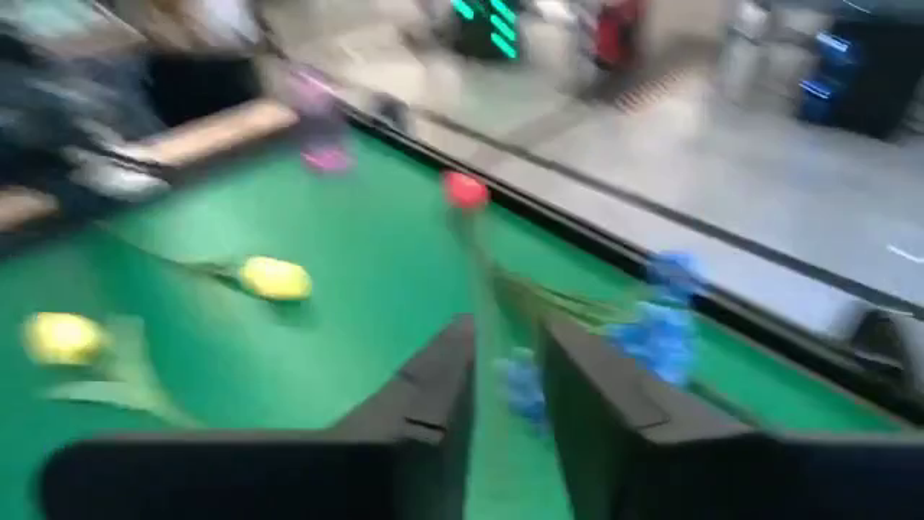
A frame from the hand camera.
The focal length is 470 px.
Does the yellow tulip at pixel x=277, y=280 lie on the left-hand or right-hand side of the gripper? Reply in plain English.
I'm going with left.

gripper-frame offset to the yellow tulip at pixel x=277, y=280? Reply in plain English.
It's 17.6 cm left, 11.5 cm down and 29.3 cm forward.

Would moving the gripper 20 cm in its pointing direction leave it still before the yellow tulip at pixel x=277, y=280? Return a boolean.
True

